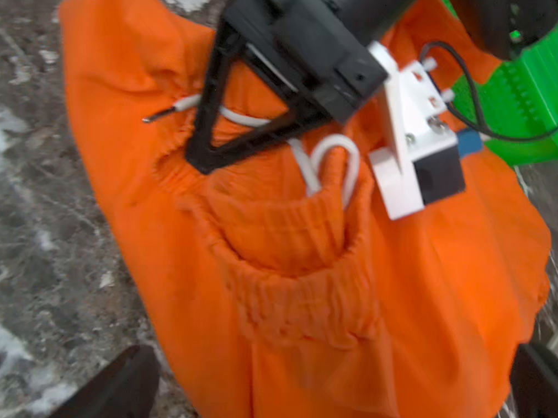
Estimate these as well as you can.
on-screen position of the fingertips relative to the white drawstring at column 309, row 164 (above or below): below
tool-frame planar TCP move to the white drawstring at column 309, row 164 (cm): 1.0 left; 1.3 up
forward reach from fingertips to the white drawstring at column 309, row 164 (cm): 7.8
